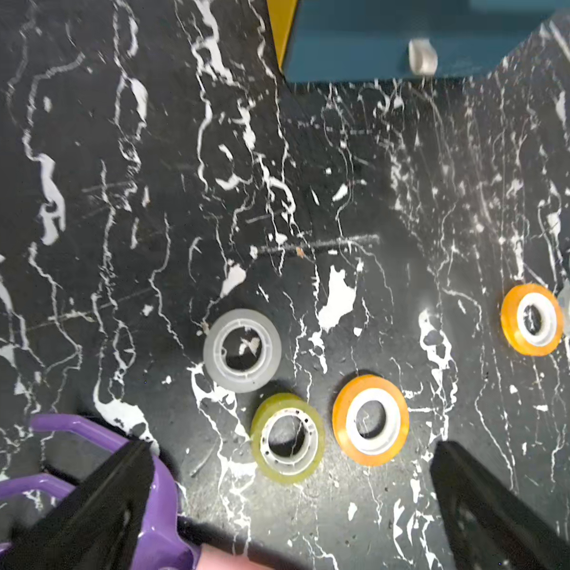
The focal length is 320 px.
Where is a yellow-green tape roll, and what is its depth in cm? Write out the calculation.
Pixel: (287, 470)
Opposite edges: (251, 438), (324, 438)
Size in pixels = 324 - 251 = 73 px
True size ≈ 4.4 cm
Distance from the camera = focal length × true size / size in pixels = 320 × 4.4 / 73 = 19.3 cm
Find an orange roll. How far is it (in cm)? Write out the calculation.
Pixel: (372, 452)
Opposite edges: (332, 420), (408, 420)
Size in pixels = 408 - 332 = 76 px
True size ≈ 5.4 cm
Distance from the camera = focal length × true size / size in pixels = 320 × 5.4 / 76 = 22.7 cm
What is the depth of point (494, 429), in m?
0.243
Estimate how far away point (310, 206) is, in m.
0.229
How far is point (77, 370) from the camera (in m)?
0.184
